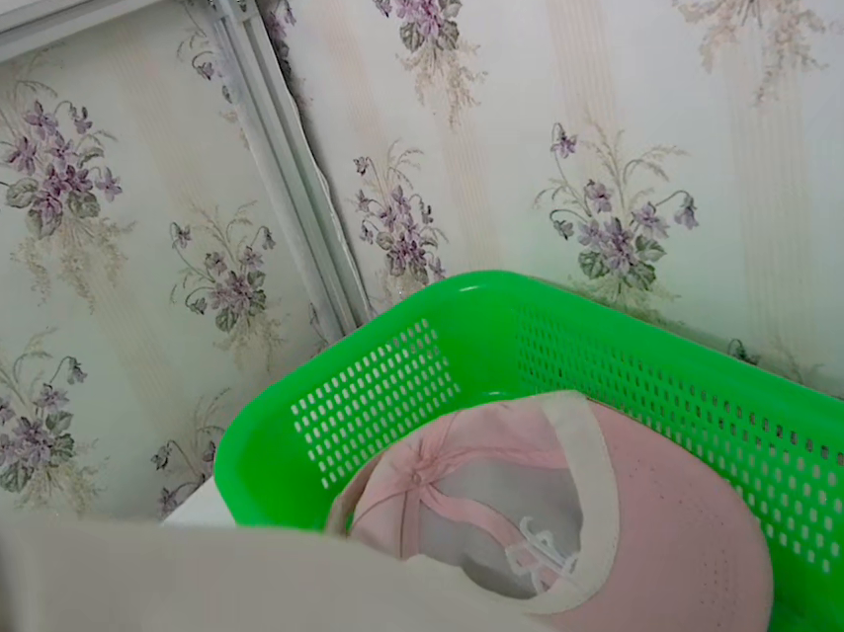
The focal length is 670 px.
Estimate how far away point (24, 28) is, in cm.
50.8
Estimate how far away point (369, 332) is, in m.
0.54
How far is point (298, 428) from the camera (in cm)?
50.8
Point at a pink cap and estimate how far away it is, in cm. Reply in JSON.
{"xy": [575, 513], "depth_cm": 40.7}
